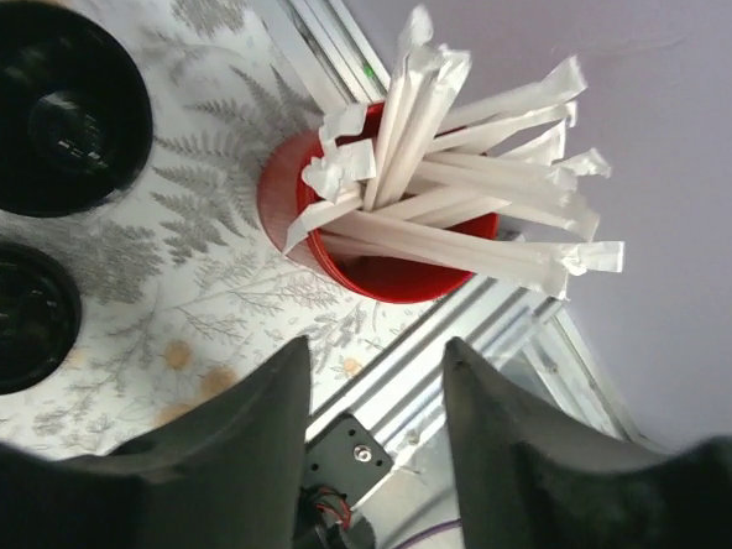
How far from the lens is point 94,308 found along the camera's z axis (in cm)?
36.9

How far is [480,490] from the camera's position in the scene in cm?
9.7

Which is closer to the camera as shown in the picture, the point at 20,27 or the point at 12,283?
the point at 20,27

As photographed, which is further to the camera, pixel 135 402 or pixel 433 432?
pixel 433 432

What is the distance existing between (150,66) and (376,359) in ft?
0.903

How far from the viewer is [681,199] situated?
29.9 centimetres

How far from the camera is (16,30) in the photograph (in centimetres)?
23.2

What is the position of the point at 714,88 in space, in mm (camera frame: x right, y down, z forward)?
(159, -85, 240)

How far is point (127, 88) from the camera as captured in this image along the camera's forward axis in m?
0.247

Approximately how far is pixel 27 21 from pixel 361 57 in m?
0.259

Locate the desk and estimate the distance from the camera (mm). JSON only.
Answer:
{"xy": [188, 303], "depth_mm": 390}

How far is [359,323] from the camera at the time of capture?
440 mm

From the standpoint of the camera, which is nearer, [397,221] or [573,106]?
[573,106]

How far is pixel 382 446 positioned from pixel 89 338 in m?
0.249

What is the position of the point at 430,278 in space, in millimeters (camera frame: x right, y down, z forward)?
(36, 3, 295)

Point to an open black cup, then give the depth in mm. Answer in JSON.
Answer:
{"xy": [32, 110], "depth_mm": 302}

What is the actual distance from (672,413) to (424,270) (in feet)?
1.064

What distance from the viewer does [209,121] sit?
14.87 inches

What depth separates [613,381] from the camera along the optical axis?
53.3 cm
